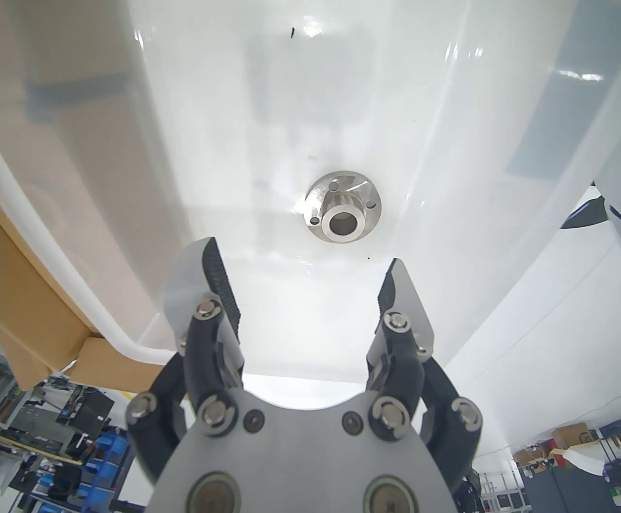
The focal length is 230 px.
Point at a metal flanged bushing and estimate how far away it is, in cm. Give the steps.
Location: (341, 203)
Endpoints: (303, 207), (381, 207)
Size in the image = 381 - 303 = 78 px
Physical size ≈ 5.4 cm
Depth = focal length * physical size / size in the image = 230 * 5.4 / 78 = 15.9 cm
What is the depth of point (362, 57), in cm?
11.8
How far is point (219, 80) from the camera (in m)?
0.127
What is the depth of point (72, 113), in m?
0.094
